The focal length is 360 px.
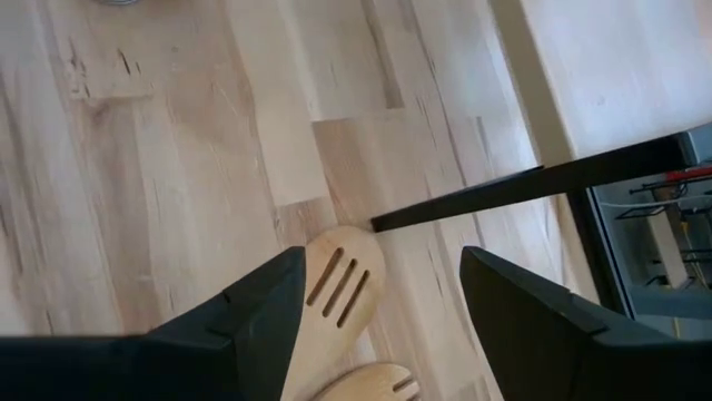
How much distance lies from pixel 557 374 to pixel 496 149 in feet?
1.021

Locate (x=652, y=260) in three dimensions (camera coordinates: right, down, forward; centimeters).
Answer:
(169.0, 33.8, 202.7)

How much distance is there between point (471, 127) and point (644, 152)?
0.228 m

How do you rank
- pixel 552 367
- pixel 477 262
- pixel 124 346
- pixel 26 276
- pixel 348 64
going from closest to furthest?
1. pixel 124 346
2. pixel 552 367
3. pixel 477 262
4. pixel 26 276
5. pixel 348 64

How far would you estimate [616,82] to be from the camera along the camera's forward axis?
0.545 feet

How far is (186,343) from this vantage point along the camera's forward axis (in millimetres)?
42

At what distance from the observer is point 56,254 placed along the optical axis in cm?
17.5

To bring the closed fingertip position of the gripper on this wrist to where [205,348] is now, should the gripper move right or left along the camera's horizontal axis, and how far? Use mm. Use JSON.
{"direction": "left", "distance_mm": 30}

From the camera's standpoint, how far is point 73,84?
0.627 ft

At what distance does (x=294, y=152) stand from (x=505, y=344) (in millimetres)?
192

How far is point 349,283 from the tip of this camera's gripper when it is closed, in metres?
0.131

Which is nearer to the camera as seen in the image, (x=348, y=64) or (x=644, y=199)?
(x=348, y=64)

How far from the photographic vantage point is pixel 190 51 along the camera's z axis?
22.4 cm

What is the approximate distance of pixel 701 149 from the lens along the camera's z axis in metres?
0.111

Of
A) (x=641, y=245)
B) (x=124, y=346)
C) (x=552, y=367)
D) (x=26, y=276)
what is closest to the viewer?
(x=124, y=346)

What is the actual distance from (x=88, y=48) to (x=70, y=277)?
0.124m

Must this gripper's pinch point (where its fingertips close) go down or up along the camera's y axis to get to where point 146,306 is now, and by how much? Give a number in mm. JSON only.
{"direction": "down", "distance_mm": 37}

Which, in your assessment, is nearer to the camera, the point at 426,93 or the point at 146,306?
the point at 146,306

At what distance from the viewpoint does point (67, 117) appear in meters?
0.187

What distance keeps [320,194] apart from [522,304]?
0.610 feet

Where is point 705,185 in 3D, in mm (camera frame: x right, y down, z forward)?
(2082, -88, 2121)

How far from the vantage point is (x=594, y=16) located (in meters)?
0.168

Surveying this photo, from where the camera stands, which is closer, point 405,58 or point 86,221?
point 86,221

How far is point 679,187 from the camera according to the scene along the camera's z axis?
7.030ft

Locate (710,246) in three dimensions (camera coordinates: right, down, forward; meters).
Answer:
(2.076, 0.270, 2.090)

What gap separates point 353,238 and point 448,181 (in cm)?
11.2

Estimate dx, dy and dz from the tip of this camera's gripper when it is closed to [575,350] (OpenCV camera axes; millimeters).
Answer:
(26, 6, -50)
